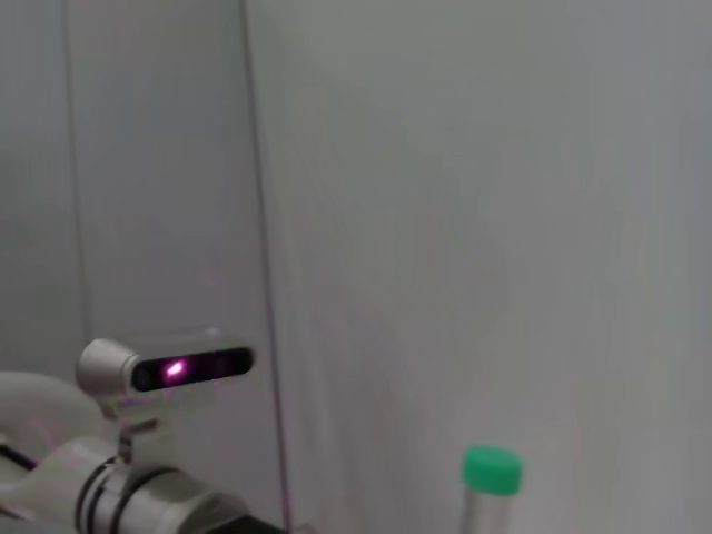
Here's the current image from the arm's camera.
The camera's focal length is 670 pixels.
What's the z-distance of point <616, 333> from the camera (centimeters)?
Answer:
Estimated at 56.7 centimeters.
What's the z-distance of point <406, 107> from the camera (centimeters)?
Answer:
Estimated at 75.1 centimeters.
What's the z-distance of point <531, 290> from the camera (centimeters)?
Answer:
Estimated at 64.4 centimeters.
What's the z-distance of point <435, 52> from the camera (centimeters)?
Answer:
Estimated at 70.5 centimeters.
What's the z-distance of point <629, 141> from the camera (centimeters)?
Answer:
Estimated at 53.5 centimeters.
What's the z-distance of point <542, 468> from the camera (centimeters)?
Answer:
Estimated at 65.5 centimeters.
